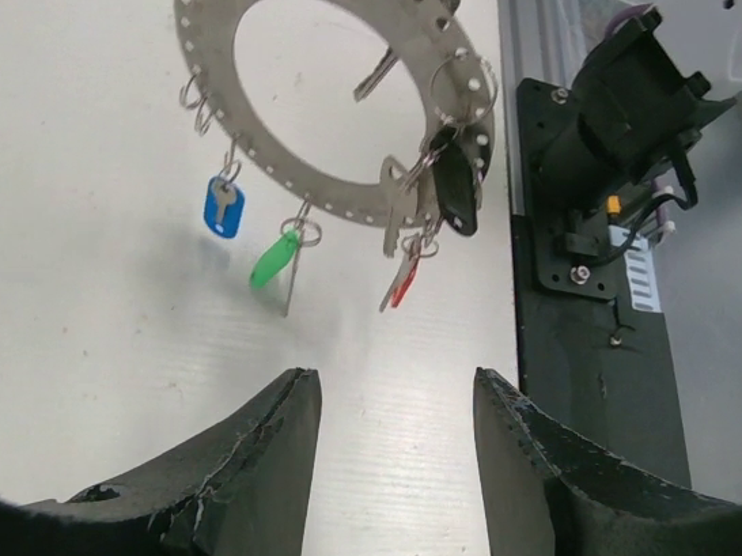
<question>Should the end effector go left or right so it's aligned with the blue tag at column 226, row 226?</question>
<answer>left</answer>
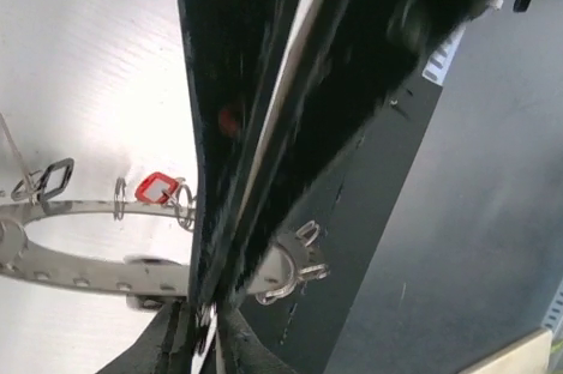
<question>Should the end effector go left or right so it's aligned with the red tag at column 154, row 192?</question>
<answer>left</answer>
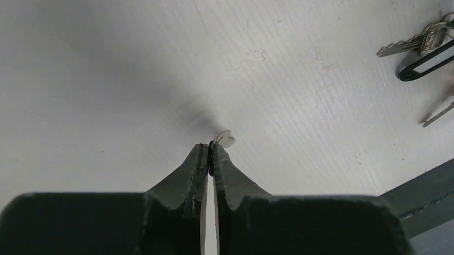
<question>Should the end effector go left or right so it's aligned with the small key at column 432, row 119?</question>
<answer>right</answer>
